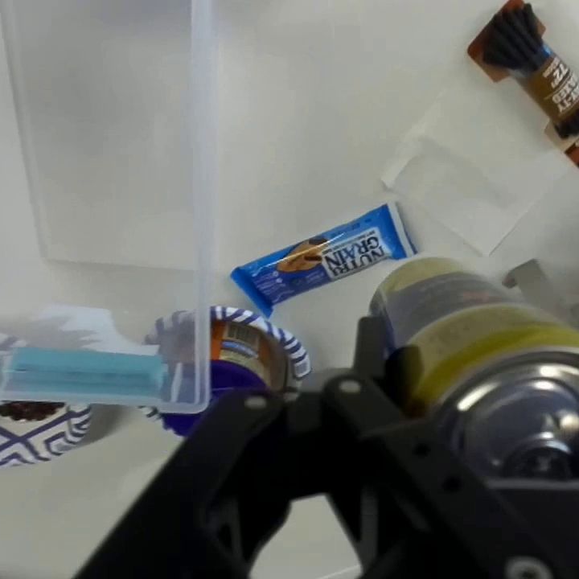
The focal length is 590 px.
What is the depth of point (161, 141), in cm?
41.2
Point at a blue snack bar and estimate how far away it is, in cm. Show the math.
Position in the image: (324, 255)
Edges: (246, 295), (405, 227)
Span in pixels = √((405 − 246)² + (295 − 227)²) = 173 px
Actual span ≈ 13.9 cm
Depth = focal length × actual span / span in pixels = 590 × 13.9 / 173 = 47.4 cm
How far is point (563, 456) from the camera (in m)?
0.120
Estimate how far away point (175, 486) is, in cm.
9.2
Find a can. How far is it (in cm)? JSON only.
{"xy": [478, 309], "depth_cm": 14.4}
